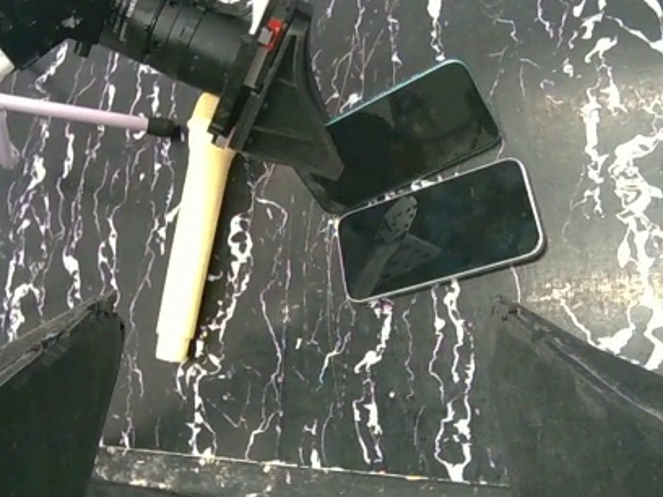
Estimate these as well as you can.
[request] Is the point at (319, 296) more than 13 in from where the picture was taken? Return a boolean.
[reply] True
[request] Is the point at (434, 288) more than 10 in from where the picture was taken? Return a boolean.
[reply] True
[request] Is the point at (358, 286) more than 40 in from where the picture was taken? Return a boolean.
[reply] False
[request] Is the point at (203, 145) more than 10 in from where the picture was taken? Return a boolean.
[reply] True
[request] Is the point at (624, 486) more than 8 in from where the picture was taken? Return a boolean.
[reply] False
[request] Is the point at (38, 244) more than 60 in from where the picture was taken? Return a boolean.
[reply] False
